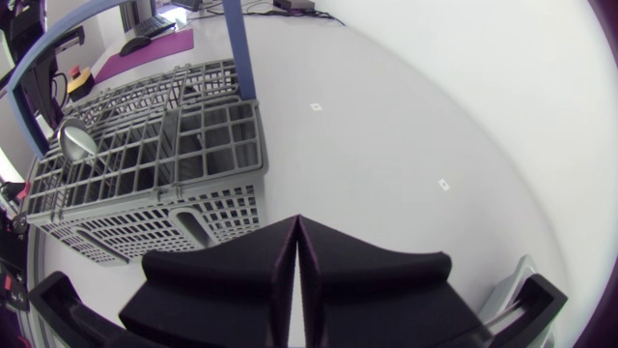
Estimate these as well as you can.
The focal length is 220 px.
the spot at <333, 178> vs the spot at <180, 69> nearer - the spot at <180, 69>
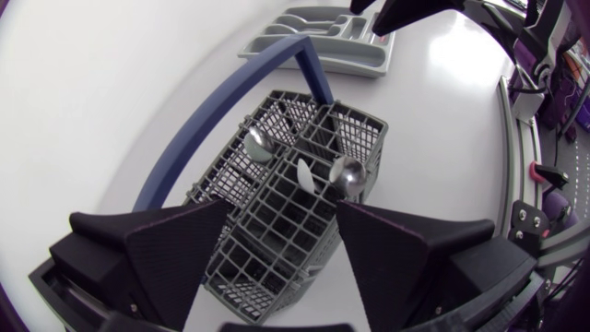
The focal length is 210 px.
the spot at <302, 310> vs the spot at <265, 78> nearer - the spot at <302, 310>
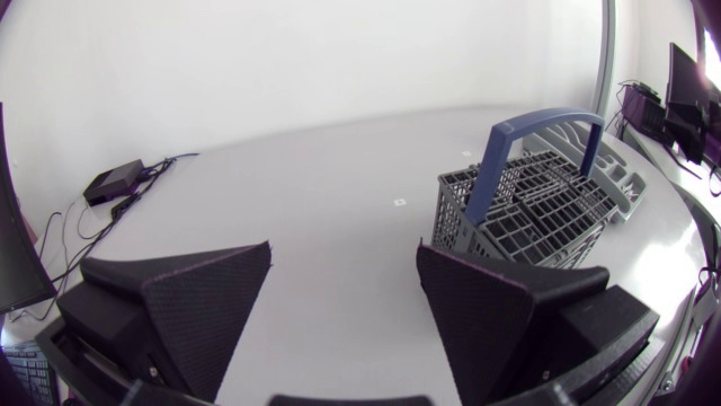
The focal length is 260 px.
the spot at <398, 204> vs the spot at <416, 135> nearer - the spot at <398, 204>
